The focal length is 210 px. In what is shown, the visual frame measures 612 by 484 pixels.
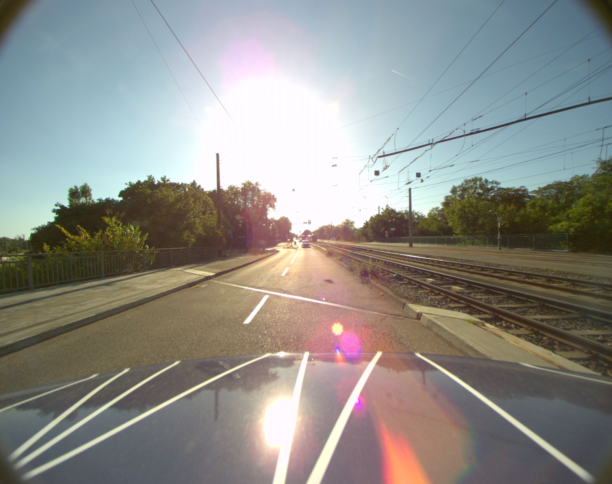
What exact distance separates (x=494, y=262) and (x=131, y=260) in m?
21.1

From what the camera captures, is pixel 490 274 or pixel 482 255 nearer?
pixel 490 274

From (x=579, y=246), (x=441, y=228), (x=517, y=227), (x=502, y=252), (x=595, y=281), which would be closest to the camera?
(x=595, y=281)

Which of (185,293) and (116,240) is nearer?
(185,293)

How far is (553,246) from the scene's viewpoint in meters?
18.4

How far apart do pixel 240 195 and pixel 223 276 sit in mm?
51332

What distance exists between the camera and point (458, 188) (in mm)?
50123

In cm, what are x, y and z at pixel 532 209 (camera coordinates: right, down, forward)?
(2576, -399, 2456)

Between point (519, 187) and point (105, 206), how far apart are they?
231 ft

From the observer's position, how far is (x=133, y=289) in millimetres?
7699

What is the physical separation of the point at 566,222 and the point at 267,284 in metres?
27.1

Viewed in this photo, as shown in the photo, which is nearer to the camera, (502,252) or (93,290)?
(93,290)

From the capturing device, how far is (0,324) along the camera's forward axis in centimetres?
443

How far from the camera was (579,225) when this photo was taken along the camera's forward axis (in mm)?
16296

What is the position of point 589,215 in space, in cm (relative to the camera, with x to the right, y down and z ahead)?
(2173, -223, 1655)

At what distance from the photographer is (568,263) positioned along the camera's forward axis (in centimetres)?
1273

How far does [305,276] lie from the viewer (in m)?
10.3

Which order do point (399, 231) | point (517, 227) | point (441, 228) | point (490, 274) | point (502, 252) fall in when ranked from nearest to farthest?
point (490, 274), point (502, 252), point (517, 227), point (441, 228), point (399, 231)

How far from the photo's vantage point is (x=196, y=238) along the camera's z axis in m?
20.2

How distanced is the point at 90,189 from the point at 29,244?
23.3 metres

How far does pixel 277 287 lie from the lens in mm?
8059

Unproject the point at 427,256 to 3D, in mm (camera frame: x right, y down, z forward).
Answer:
(9400, 947, 16785)

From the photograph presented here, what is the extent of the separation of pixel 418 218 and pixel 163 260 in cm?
6983
